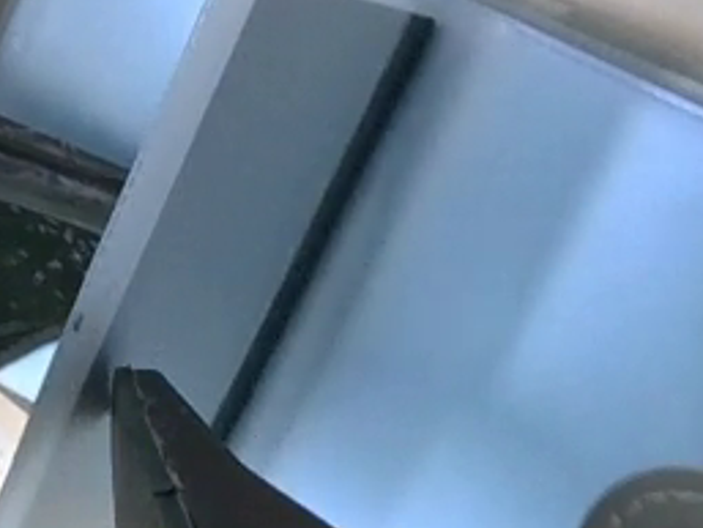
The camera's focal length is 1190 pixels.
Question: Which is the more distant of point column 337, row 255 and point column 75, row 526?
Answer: point column 337, row 255

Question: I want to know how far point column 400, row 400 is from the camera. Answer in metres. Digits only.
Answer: 0.19

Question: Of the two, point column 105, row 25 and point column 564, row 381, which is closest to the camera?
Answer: point column 564, row 381

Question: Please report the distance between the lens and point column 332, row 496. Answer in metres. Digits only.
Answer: 0.19

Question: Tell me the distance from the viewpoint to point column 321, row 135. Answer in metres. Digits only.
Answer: 0.17

